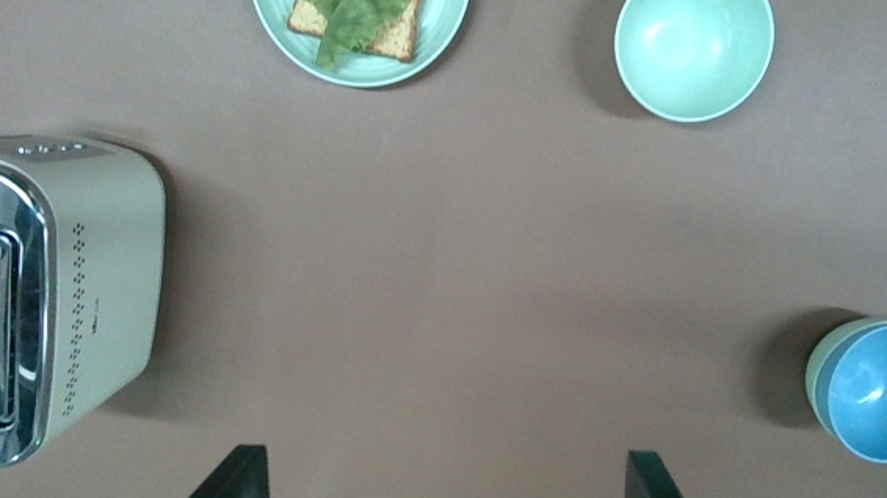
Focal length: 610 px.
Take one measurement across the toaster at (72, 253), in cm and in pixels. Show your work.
Actual span ≈ 25.1 cm
Opposite edges: (72, 138), (72, 425)
Apparent span = 425 - 138 = 287 px
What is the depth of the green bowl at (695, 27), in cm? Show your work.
Actual span ≈ 13.4 cm
Opposite edges: (615, 38), (773, 38)
Apparent span = 773 - 615 = 158 px
Distance = focal length × actual span / apparent span = 610 × 13.4 / 158 = 51.7 cm
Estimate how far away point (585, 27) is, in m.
0.564
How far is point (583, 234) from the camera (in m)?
0.607
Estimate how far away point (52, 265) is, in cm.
44.5
